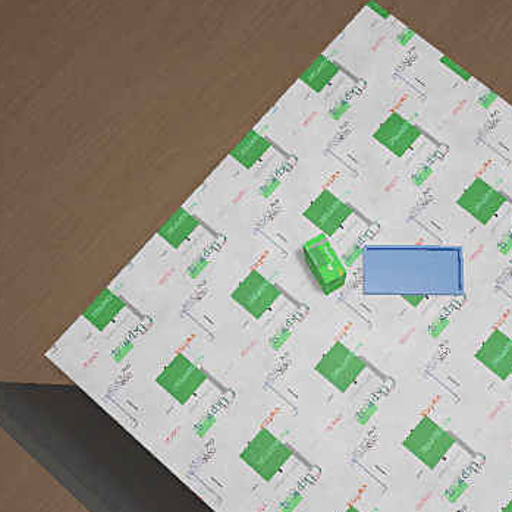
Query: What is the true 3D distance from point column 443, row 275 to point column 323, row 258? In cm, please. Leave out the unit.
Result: 24
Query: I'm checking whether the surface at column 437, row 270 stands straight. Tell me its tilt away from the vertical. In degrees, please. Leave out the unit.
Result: 90
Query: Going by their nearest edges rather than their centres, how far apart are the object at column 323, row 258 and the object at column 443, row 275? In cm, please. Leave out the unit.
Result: 3
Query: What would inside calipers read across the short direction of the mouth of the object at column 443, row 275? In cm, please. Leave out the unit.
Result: 8
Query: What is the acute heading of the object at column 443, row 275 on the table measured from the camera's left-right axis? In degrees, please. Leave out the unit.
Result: 2
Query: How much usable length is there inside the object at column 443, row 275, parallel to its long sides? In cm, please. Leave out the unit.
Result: 16
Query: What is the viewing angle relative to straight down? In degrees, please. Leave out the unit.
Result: 15
